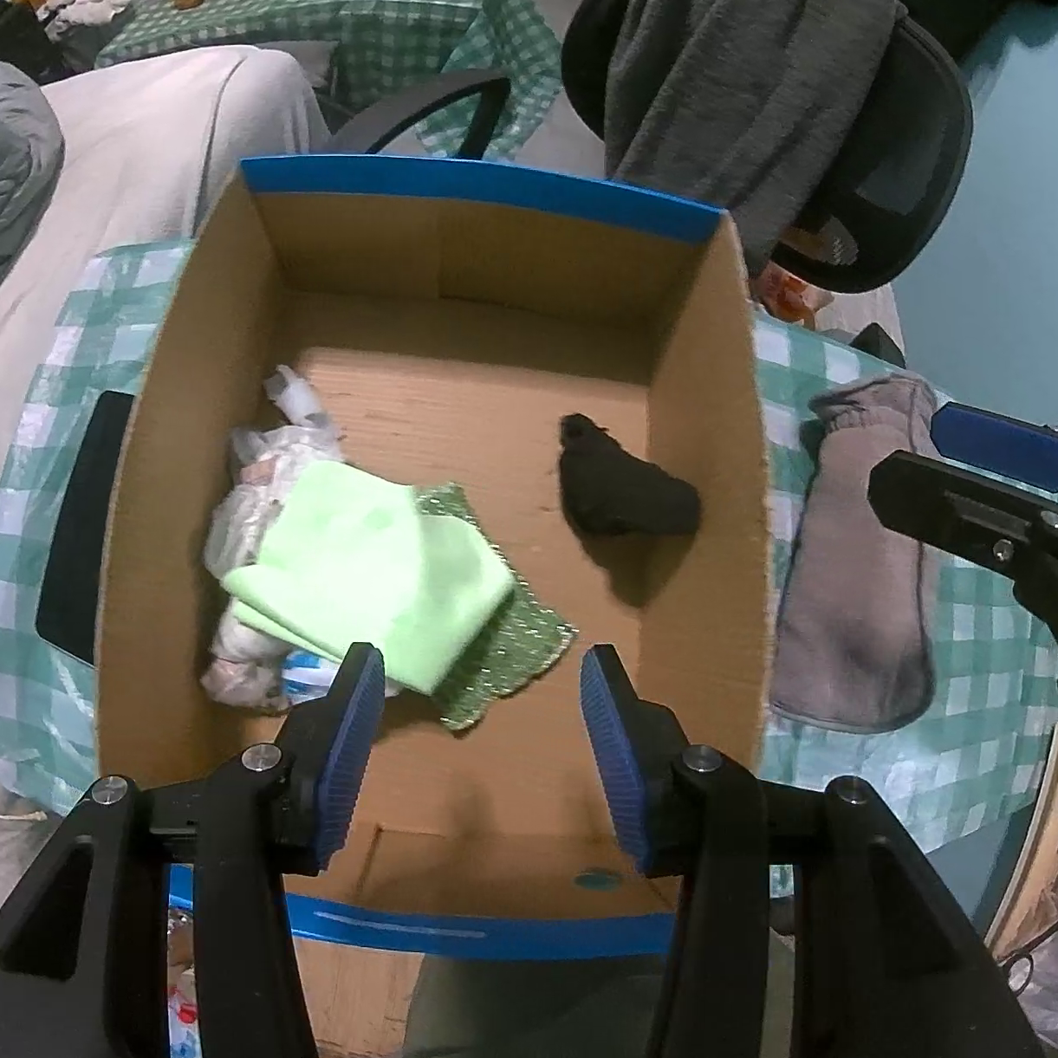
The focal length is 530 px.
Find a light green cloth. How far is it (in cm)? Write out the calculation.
Pixel: (349, 565)
Edge pixels: (274, 522), (468, 643)
Size in pixels = √((468 - 274)² + (643 - 522)²) = 229 px
Real size ≈ 10.0 cm
Distance = focal length × real size / size in pixels = 530 × 10.0 / 229 = 23.1 cm
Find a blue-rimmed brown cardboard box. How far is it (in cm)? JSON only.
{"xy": [455, 308], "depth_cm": 29.0}
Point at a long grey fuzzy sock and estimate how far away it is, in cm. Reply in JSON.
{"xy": [854, 667], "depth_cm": 23.0}
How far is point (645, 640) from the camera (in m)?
0.26
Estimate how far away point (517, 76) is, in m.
1.07
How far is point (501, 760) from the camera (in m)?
0.25
